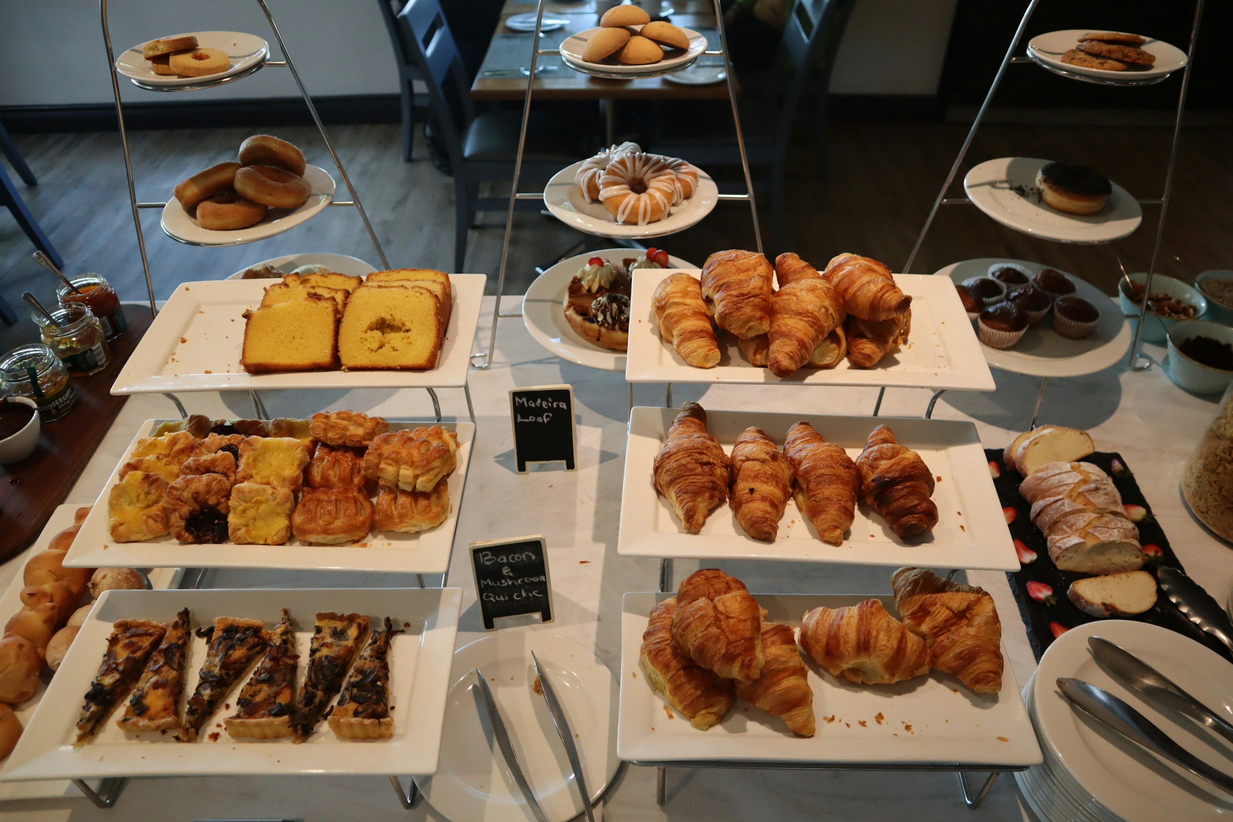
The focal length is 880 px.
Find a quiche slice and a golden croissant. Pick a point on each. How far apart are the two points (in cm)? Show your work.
Quiche slice: pixel (161, 683), depth ≈ 77.1 cm
Golden croissant: pixel (863, 643), depth ≈ 74.8 cm
Difference in the image plane ≈ 61.3 cm
Depth difference = 77.1 − 74.8 = 2.3 cm
Total distance = √(difference in the image plane² + depth difference²) = √(61.3² + 2.3²) = 61.3 cm
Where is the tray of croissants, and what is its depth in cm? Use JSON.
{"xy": [820, 678], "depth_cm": 79.1}
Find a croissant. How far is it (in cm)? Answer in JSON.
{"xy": [692, 468], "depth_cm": 79.7}
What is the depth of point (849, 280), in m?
0.847
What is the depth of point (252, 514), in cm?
81.0
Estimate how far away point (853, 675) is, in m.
0.778
